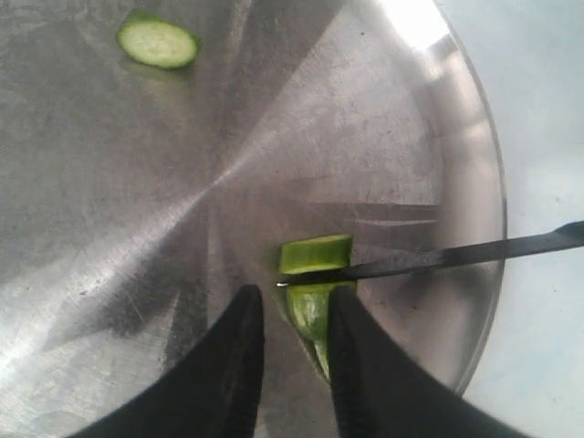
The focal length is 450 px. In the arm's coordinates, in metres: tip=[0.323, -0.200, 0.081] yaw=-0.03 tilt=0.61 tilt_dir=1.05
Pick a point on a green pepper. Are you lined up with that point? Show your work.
Green pepper: at (315, 291)
Spot straight below the gripper: (253, 306)
Gap right in the image ≈ 0.018 m
Gap up in the image ≈ 0.006 m
Image right, in the arm's axes = (cos(yaw), sin(yaw)) = (cos(-0.03), sin(-0.03)) = (1.000, -0.030)
Image up, in the arm's axes = (-sin(yaw), cos(yaw)) = (0.030, 1.000)
Move = gap right × image right + gap up × image up = 0.018 × (1.000, -0.030) + 0.006 × (0.030, 1.000) = (0.018, 0.005) m
Target = tip + move = (0.323, -0.200) + (0.018, 0.005) = (0.341, -0.195) m
Length of the move = √(0.018² + 0.005²) = 0.019 m
Lined up (within 0.02 m)? 0.019 < 0.02, so yes
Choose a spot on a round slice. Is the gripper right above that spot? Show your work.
Round slice: at (156, 41)
Spot straight below the gripper: (253, 306)
Gap right in the image ≈ -0.039 m
Gap up in the image ≈ 0.092 m
Image right, in the arm's axes = (cos(yaw), sin(yaw)) = (cos(-0.03), sin(-0.03)) = (1.000, -0.030)
Image up, in the arm's axes = (-sin(yaw), cos(yaw)) = (0.030, 1.000)
Move = gap right × image right + gap up × image up = -0.039 × (1.000, -0.030) + 0.092 × (0.030, 1.000) = (-0.036, 0.093) m
Target = tip + move = (0.323, -0.200) + (-0.036, 0.093) = (0.287, -0.107) m
Length of the move = √((-0.036)² + 0.093²) = 0.100 m
Lined up (within 0.02 m)? 0.100 ≥ 0.02, so no
